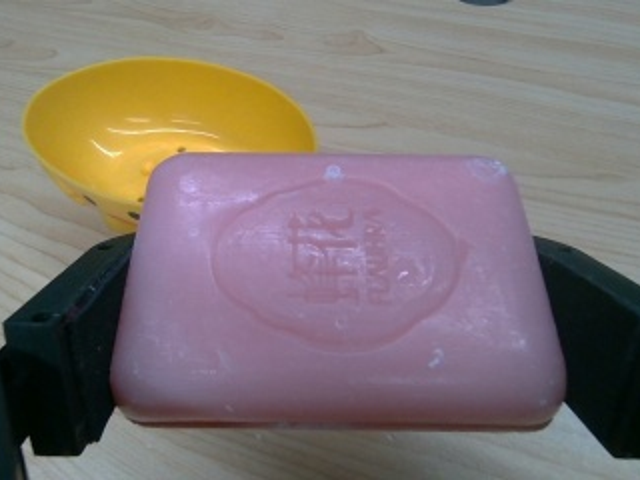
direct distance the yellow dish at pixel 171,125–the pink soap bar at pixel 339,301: 15.8 cm
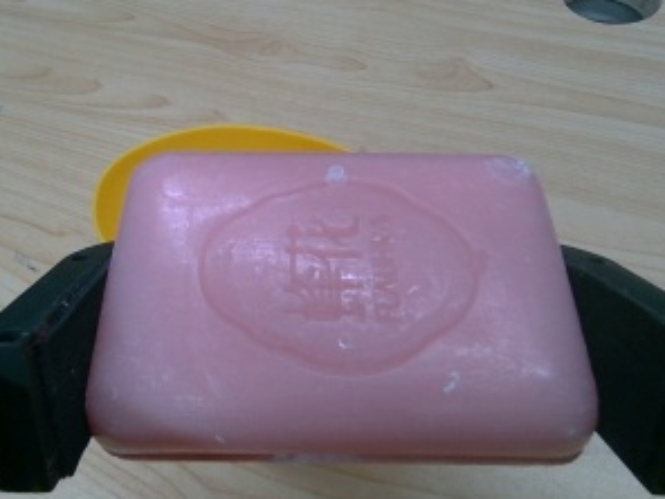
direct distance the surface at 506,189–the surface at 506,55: 21.6 cm
